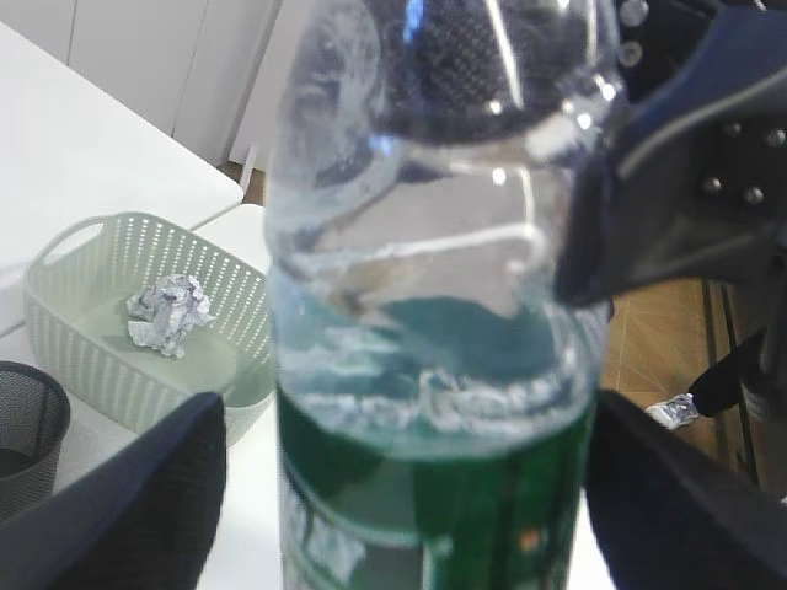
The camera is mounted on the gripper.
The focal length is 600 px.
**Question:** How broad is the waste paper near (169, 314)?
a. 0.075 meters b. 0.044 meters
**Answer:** a

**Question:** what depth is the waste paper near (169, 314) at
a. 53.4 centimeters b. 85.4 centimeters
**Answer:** a

